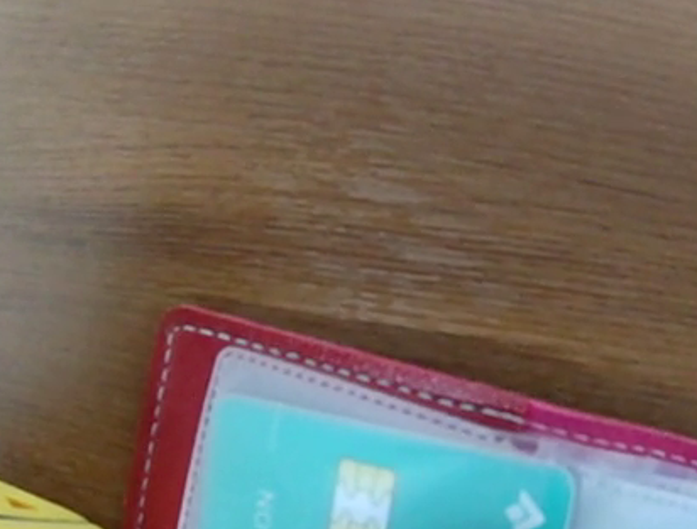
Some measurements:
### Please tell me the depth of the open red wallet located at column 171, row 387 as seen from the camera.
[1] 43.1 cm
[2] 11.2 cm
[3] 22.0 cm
2

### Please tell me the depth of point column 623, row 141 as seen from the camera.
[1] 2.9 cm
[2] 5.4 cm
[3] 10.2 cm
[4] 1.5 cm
3

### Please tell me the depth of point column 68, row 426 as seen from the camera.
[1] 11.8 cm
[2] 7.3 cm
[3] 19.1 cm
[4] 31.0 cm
1

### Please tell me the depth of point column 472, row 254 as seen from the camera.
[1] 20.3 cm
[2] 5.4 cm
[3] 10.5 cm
3

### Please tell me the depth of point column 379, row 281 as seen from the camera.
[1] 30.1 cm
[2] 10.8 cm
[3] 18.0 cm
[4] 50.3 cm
2

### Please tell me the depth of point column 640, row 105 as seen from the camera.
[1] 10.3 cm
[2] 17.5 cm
1

